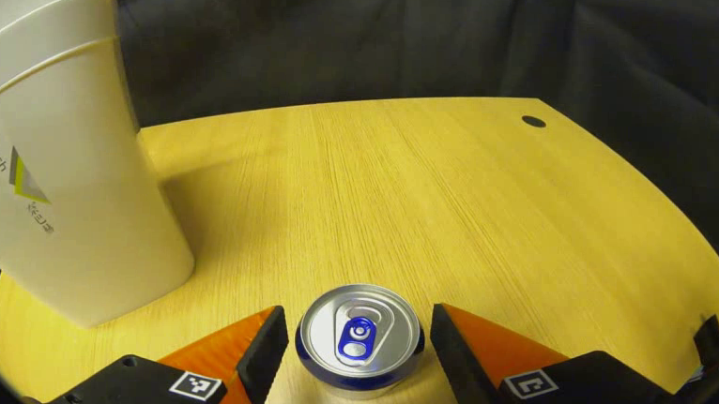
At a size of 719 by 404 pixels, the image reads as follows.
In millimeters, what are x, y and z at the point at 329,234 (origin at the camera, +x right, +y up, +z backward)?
(-30, -38, -297)

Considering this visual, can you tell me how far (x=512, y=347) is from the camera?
95 mm

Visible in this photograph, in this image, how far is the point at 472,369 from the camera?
88 mm

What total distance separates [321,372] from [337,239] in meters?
0.186

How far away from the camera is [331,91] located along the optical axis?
0.580 metres

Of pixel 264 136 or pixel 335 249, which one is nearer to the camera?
pixel 335 249

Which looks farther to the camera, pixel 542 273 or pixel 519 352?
pixel 542 273

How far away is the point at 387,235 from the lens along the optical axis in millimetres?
297

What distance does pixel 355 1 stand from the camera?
44.0 centimetres

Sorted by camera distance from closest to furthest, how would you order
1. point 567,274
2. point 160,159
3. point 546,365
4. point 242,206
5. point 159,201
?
1. point 546,365
2. point 159,201
3. point 567,274
4. point 242,206
5. point 160,159

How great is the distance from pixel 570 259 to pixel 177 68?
0.713 metres

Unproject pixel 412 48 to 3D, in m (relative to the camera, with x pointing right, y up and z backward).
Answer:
(0.111, 0.361, -0.532)

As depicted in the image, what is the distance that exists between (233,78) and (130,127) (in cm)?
42.8

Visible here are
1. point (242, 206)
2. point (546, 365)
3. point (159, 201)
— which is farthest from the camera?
point (242, 206)

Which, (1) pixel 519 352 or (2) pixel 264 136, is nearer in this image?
(1) pixel 519 352

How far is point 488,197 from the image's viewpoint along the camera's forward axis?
0.339 meters

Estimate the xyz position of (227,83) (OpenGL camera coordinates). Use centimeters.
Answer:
(-26.6, 26.3, -50.7)

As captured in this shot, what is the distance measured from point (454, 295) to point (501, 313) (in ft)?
0.153

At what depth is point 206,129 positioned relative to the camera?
490mm

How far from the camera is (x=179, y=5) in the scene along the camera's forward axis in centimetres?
34.3

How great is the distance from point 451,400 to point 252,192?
1.074 feet

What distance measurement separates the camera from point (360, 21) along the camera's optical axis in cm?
47.4

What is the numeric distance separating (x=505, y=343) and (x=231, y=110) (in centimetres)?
63.1
